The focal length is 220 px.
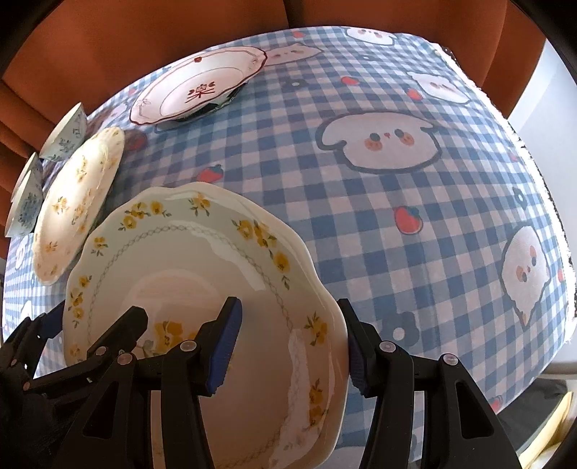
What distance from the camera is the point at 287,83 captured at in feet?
0.68

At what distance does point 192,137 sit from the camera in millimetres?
191

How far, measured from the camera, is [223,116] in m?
0.20

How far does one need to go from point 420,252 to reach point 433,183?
0.212ft

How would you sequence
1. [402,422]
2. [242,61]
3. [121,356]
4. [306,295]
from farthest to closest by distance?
1. [242,61]
2. [306,295]
3. [121,356]
4. [402,422]

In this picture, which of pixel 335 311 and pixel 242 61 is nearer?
pixel 335 311

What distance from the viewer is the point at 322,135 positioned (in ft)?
0.56

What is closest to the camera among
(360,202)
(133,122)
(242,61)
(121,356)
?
(121,356)

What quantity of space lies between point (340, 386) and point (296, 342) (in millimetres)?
32

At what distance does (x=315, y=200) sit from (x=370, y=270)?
2.40 inches

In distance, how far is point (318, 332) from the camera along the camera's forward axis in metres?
0.09

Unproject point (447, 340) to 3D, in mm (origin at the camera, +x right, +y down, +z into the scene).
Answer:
(108, 62, 111)

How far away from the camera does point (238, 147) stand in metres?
0.18

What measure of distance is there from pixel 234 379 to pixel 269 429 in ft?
0.12

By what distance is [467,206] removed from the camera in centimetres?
13.7

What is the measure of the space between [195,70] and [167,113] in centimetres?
9.1

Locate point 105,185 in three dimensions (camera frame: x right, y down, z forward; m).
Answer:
(-0.160, -0.054, 0.141)

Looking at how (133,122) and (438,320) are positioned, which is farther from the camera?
(133,122)

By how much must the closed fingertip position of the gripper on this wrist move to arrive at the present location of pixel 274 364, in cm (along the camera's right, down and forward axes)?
(-0.8, 2.5, -2.3)

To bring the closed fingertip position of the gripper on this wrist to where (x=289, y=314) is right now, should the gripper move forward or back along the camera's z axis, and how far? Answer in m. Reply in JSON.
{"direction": "back", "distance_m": 0.023}

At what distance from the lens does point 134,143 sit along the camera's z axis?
0.681ft

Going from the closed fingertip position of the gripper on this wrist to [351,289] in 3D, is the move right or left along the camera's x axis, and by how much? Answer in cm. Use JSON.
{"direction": "right", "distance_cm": 3.8}

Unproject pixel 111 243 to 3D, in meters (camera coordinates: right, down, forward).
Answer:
(-0.130, -0.003, 0.127)

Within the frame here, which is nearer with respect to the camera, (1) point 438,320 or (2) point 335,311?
(2) point 335,311

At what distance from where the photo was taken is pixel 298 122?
0.589ft

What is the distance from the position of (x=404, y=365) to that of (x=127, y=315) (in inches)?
5.45

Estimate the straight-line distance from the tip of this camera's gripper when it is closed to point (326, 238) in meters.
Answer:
0.05
